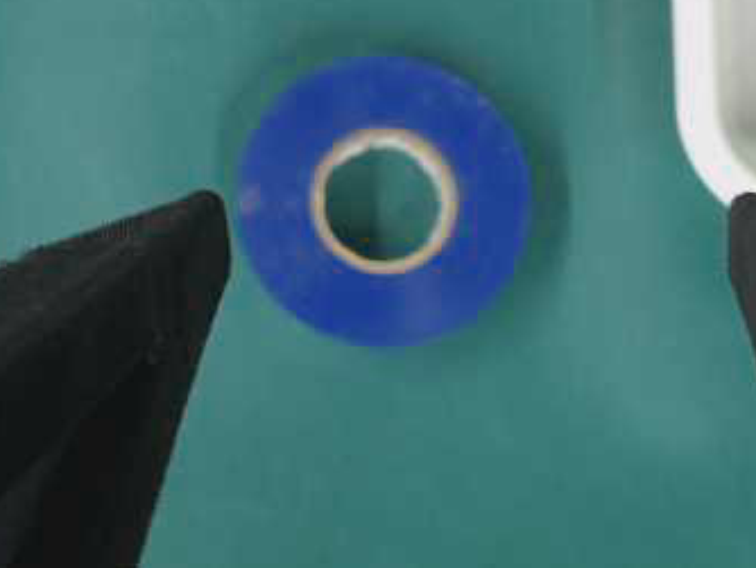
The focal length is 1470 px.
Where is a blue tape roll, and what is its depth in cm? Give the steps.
Position in the image: (356, 102)
Edge pixels: (238, 201), (528, 201)
Span in pixels = 528 − 238 = 290 px
Real span ≈ 7.3 cm
Depth = focal length × real span ÷ span in pixels = 1470 × 7.3 ÷ 290 = 37.0 cm
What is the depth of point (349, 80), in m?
0.376
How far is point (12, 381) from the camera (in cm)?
9.9
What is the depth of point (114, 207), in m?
0.377
